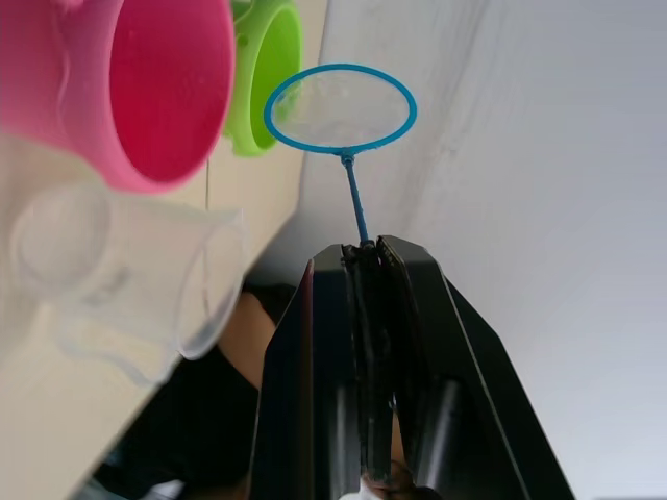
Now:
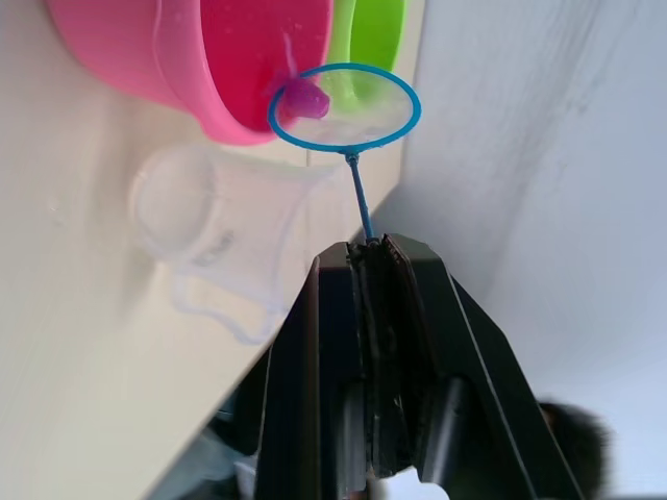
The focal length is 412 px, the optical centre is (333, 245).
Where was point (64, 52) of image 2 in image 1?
out of view
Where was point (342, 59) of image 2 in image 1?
[243, 111]
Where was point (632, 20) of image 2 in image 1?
[487, 83]
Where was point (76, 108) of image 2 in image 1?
out of view
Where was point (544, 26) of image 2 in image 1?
[422, 79]
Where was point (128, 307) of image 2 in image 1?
[5, 356]
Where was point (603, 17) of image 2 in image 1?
[467, 77]
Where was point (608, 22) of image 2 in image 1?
[470, 82]
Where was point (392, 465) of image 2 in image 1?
on the gripper
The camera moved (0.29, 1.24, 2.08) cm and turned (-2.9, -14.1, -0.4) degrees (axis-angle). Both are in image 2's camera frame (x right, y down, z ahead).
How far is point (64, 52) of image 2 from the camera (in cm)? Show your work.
In image 1: out of view, so can't triangulate
Depth by eye ≈ 19.9 cm
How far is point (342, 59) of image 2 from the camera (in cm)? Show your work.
In image 1: (243, 111)
Lens distortion: small
Without the rotation = (243, 111) rotated by (2.9, 14.1, 0.4) degrees = (346, 91)
Parallax in y = 91 - 59 = 32 px
Pixels from centre = 91 - 245 = -154 px
Depth = (focal length × move down - pixels from centre × move ahead) / parallax = (412 × 1.24 - (-154) × 2.08) / 32 = (510.88 - (-320.32)) / 32 = 831.2 / 32 = 26.0 cm
